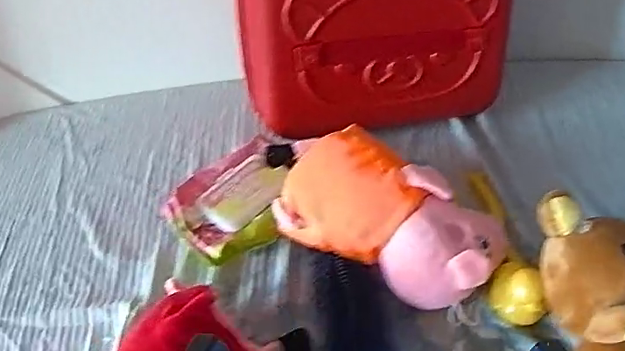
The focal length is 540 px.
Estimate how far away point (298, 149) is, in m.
0.464
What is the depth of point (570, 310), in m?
0.382
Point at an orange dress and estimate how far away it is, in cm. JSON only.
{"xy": [347, 193], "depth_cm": 42.9}
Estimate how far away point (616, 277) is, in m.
0.362
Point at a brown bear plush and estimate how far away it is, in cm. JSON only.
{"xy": [609, 284], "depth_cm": 36.2}
